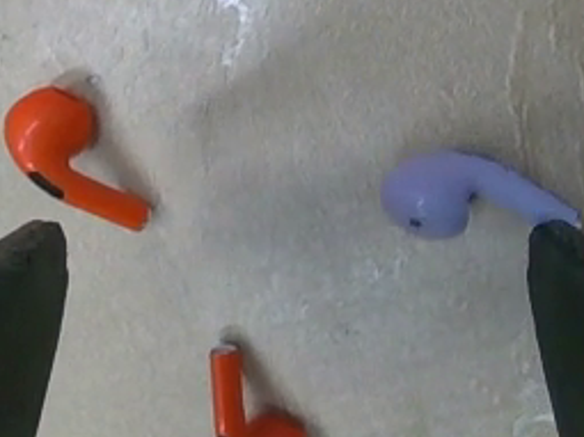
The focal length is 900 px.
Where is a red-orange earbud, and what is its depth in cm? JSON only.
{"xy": [51, 122], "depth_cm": 16.4}
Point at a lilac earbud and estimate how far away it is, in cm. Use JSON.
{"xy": [429, 193], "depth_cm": 15.4}
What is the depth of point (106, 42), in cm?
16.6
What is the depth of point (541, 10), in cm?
14.2
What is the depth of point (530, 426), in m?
0.172
